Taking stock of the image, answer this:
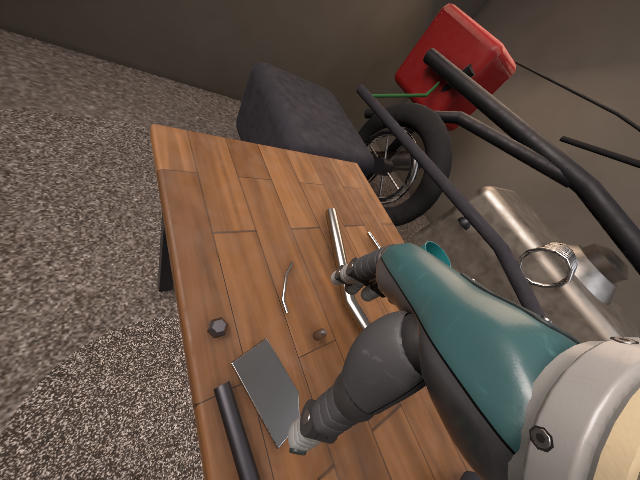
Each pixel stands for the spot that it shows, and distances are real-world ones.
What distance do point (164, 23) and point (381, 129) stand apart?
152.9 centimetres

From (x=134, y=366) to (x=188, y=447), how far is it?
12.89 inches

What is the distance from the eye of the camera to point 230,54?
1.728 metres

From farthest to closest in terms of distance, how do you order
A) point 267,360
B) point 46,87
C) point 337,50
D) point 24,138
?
point 337,50
point 46,87
point 24,138
point 267,360

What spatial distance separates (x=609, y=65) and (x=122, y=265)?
318.7 centimetres

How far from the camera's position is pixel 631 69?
5.126ft

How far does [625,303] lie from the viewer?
5.421ft

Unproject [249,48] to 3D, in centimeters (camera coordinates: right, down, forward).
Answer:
(-52.4, -142.3, 174.1)

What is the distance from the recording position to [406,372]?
8.5 centimetres

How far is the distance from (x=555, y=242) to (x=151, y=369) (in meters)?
1.973

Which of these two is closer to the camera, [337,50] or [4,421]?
[4,421]

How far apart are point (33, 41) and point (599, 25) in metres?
3.606

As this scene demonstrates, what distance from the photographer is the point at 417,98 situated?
177.1 centimetres

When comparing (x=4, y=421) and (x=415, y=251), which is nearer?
(x=415, y=251)

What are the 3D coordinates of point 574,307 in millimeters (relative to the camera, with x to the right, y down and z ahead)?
(1129, 300, 1039)

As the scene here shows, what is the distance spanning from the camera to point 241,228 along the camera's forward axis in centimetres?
44.2

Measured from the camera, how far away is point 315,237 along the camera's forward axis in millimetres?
531

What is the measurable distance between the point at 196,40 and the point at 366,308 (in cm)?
207.5

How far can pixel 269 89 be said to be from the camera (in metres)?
1.292

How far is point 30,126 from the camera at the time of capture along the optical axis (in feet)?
3.479

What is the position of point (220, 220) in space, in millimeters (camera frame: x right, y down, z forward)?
(-182, -36, 428)

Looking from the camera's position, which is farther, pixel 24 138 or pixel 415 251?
pixel 24 138

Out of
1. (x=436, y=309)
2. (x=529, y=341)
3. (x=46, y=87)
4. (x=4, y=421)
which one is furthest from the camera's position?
(x=46, y=87)
